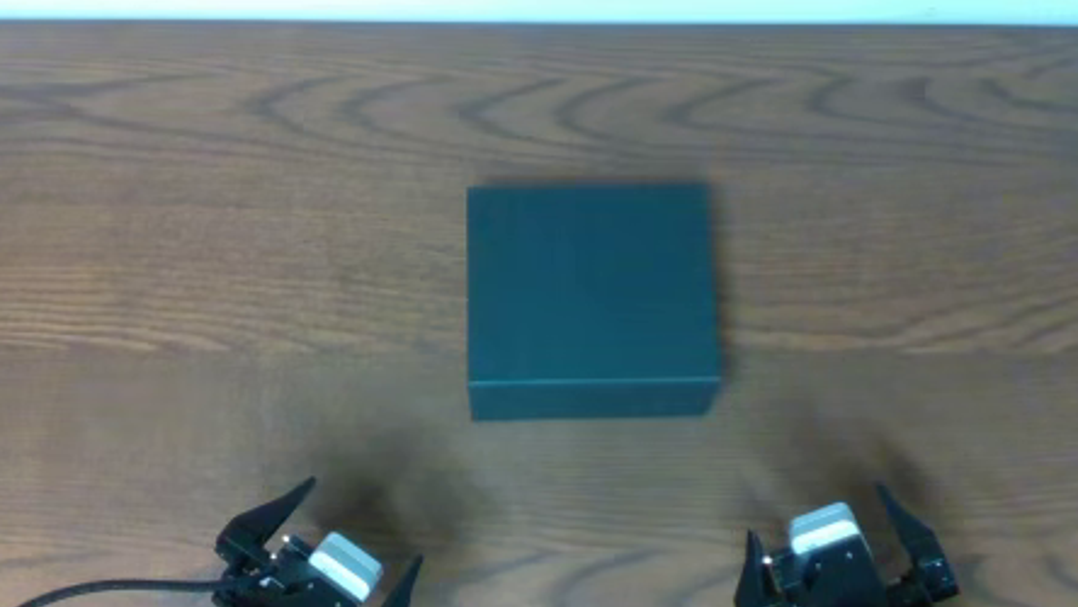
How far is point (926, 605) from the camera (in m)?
0.74
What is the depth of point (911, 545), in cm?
73.0
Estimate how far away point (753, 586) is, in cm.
77.2
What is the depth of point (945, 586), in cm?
76.1
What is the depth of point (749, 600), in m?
0.76
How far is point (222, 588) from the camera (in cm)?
71.8
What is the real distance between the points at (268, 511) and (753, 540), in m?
0.35
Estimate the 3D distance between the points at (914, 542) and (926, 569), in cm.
2.5
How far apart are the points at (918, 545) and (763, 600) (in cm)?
10.9
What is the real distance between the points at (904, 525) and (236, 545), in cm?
44.1
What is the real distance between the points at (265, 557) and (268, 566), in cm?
0.7
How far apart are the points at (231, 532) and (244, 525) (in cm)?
0.9
